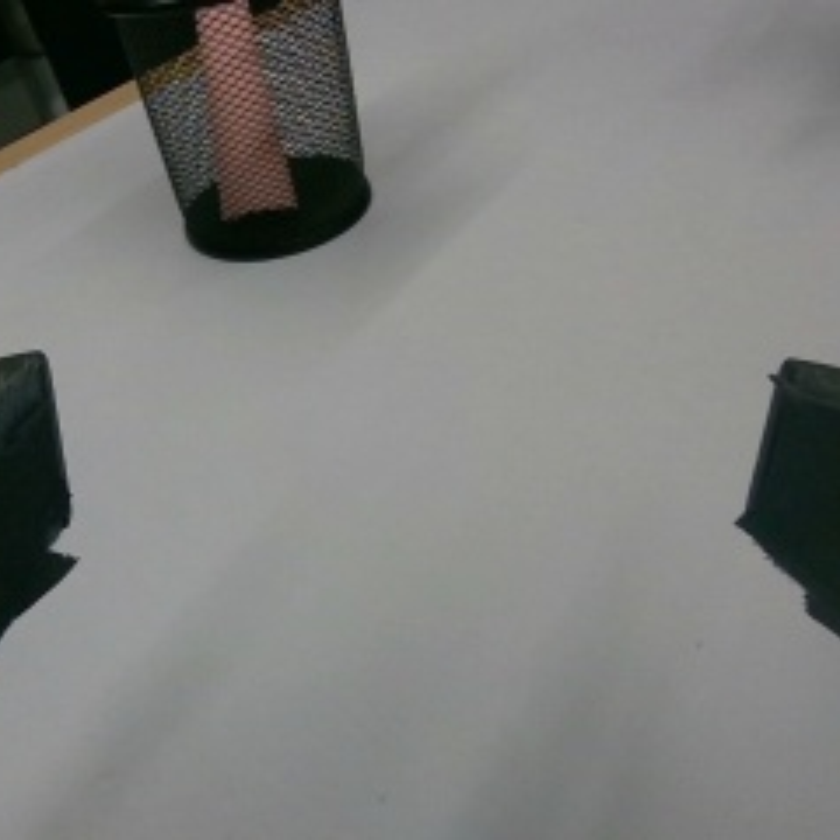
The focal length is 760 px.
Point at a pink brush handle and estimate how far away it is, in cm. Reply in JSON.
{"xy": [253, 169], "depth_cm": 29.0}
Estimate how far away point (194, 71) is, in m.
0.27
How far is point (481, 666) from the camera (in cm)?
16.4
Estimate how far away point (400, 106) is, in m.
0.41
